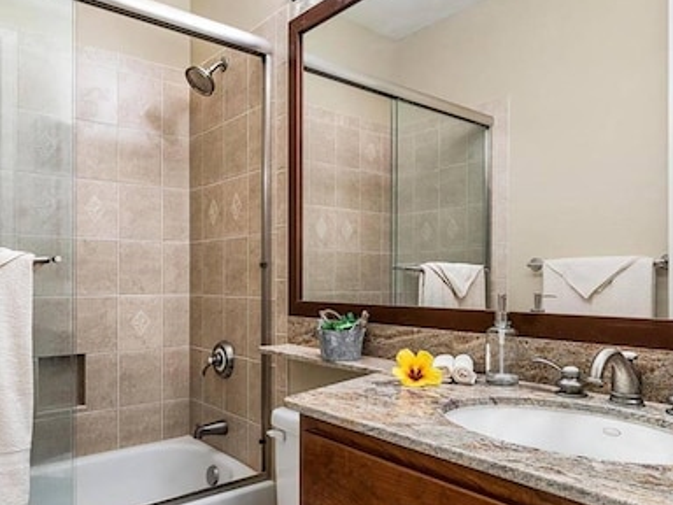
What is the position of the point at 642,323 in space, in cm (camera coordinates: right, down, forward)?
(58, 14, 95)

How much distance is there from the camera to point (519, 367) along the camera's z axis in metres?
1.11

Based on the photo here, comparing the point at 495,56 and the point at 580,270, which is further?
the point at 495,56

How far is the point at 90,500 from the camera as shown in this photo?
184 centimetres

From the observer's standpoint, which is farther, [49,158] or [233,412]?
[233,412]

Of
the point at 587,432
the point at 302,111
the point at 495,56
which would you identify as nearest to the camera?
the point at 587,432

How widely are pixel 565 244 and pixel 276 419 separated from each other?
3.12 ft

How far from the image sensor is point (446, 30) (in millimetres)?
1345

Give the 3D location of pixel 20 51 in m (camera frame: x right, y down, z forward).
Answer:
(-0.95, -0.60, 1.49)

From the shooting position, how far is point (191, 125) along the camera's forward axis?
2.32 m

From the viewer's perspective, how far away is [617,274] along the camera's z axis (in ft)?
3.27

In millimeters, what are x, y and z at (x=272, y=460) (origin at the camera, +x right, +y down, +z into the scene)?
(-245, 792, 1835)

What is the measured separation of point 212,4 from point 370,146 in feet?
4.02

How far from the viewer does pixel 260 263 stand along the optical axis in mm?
1889

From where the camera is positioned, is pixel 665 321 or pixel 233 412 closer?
pixel 665 321

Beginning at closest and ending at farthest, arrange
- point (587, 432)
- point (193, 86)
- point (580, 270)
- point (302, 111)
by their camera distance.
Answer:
point (587, 432) < point (580, 270) < point (302, 111) < point (193, 86)

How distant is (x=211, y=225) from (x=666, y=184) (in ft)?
5.55

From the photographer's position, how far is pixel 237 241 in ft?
6.57

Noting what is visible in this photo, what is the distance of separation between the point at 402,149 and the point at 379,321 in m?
0.51

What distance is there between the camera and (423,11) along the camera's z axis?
1397 millimetres

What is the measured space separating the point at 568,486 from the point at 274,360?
1412 mm

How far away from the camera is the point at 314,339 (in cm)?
168

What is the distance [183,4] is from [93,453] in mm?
2070
